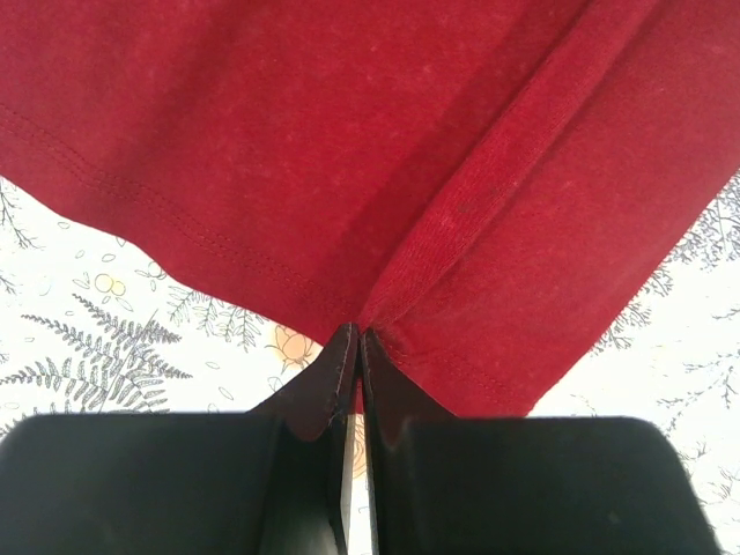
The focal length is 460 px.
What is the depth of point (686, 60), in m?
0.148
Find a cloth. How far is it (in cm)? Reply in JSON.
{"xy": [483, 170], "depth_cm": 15.6}
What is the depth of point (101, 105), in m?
0.164
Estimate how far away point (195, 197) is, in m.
0.175
